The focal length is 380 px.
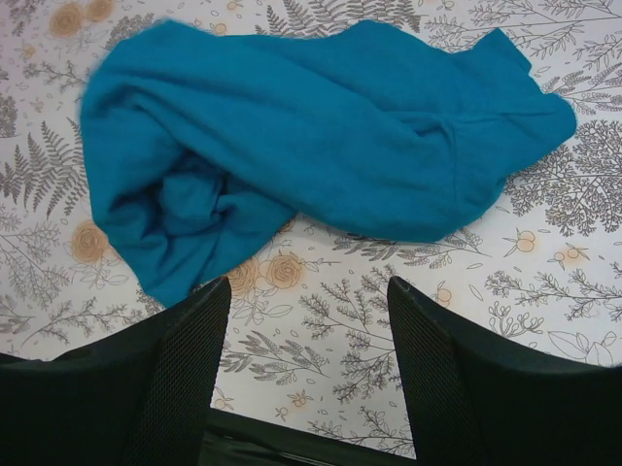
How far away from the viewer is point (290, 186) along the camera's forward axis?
0.271 metres

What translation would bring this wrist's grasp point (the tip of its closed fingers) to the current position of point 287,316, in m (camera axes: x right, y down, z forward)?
(-0.017, 0.042, 0.146)

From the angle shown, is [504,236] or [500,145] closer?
[500,145]

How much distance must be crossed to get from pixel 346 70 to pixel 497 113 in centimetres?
11.2

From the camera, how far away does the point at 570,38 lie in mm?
278

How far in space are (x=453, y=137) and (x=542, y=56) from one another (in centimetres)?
10.9

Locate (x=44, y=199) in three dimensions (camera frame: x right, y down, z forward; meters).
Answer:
(-0.257, -0.036, 0.364)

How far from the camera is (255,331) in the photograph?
0.299 m

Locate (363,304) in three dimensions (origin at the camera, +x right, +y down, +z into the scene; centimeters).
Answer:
(3.9, 5.0, 28.4)

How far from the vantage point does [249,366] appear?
29.6 centimetres

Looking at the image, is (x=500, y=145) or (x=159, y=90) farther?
(x=159, y=90)

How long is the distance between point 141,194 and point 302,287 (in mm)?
142

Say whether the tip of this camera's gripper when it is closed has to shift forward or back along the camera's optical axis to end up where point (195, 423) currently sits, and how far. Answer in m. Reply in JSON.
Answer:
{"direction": "back", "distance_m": 0.041}

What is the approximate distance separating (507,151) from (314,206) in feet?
0.430

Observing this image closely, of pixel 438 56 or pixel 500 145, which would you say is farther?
pixel 438 56

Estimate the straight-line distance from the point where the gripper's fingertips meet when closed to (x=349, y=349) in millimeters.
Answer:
149

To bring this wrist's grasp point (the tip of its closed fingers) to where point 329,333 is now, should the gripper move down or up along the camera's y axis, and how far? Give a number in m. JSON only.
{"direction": "down", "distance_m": 0.053}

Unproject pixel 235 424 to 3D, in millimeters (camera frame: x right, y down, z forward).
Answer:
(-58, 144, 292)

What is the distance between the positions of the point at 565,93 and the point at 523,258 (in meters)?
0.125

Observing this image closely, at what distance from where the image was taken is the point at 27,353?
34.3cm

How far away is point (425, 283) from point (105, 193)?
23.9 cm

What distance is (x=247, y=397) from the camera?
0.961ft

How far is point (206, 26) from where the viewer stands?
1.151ft

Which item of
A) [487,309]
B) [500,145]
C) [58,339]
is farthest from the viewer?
[58,339]

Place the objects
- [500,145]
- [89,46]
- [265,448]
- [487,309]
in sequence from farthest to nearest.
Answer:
[89,46] > [265,448] > [487,309] > [500,145]

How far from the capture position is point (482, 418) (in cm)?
6.8

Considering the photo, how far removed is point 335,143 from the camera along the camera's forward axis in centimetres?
27.8
